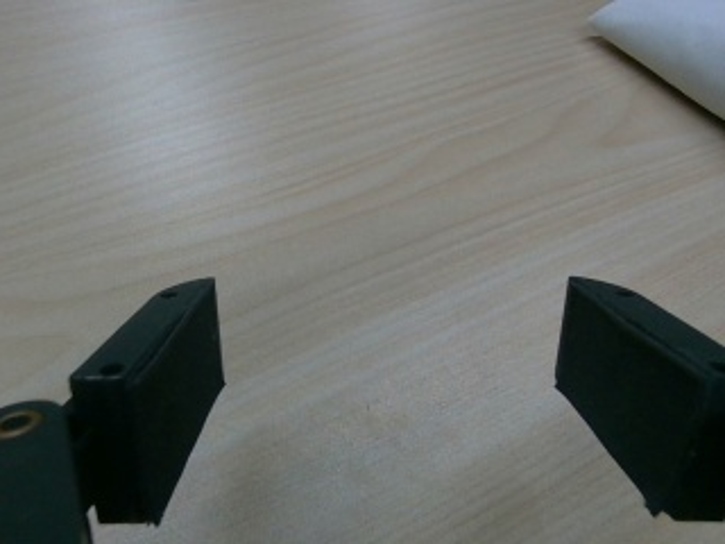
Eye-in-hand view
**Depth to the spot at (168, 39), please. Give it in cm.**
The spot at (168, 39) sits about 23.6 cm away.

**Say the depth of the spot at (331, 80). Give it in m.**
Looks like 0.218 m.

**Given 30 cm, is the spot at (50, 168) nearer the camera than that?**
yes

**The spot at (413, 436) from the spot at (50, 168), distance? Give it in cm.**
The distance is about 16.0 cm.

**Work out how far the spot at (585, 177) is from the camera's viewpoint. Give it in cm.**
Approximately 18.5 cm.

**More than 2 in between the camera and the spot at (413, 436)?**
yes

